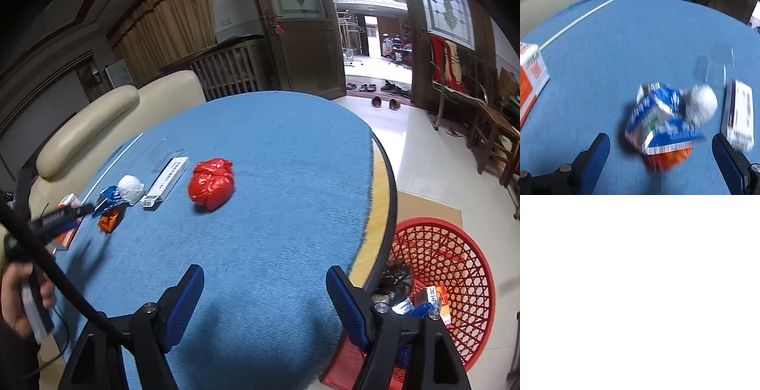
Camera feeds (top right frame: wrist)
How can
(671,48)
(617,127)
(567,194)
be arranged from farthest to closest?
(671,48) → (617,127) → (567,194)

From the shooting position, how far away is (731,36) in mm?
387

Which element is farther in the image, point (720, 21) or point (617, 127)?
point (720, 21)

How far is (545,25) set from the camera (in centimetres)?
35.0

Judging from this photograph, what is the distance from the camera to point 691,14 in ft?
1.490

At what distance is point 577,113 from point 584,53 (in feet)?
0.435

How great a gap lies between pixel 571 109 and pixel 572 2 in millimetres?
403

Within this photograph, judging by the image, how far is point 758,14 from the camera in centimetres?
277.0

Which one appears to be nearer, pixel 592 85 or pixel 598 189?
pixel 598 189

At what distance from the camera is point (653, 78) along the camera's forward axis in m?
0.256

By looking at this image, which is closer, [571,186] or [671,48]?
[571,186]

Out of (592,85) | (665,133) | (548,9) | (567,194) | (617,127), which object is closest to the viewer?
(567,194)

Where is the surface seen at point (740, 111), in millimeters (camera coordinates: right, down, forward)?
(147, 22, 204)

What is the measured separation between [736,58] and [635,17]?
27.8cm

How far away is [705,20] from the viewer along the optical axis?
1.419ft

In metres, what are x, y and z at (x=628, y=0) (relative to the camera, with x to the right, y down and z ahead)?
(-0.048, -0.332, 0.482)

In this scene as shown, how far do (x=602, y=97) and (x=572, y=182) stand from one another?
16.5 cm

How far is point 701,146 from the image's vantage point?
0.618 feet

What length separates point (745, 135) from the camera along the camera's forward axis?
18.0cm

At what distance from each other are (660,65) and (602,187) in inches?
8.37

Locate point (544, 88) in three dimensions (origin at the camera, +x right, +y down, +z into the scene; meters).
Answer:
(-0.156, -0.012, 0.228)

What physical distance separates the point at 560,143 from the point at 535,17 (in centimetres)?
39.1

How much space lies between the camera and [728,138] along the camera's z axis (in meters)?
0.180
